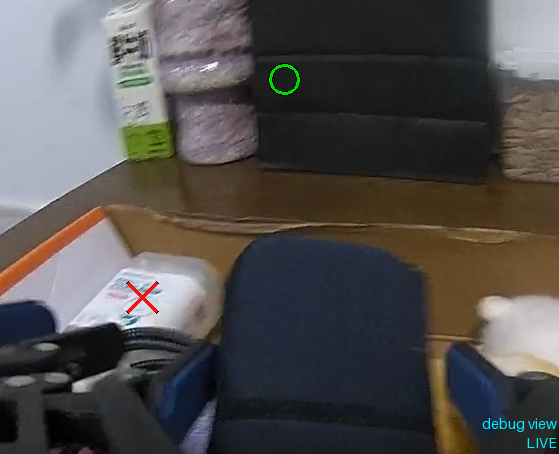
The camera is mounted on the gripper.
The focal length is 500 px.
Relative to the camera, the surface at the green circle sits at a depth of 52.4 cm.
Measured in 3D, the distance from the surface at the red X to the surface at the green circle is 33.1 cm.
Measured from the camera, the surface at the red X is 26.8 cm away.
